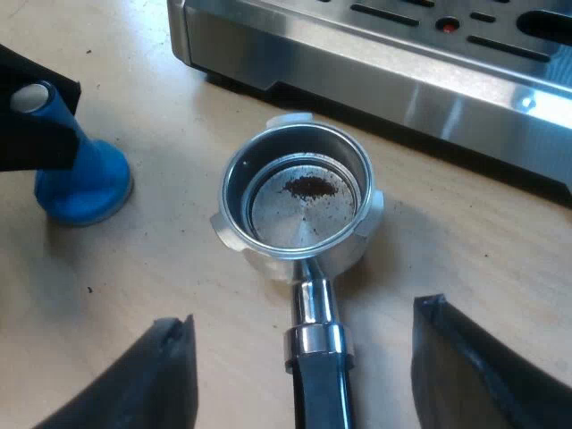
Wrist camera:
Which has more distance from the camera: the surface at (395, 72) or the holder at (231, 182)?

the surface at (395, 72)

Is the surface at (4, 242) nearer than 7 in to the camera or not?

no

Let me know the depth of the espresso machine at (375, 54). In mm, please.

252 mm

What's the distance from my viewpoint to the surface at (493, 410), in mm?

82 mm

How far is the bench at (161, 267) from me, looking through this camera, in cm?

27.0 cm

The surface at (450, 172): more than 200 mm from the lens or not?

yes

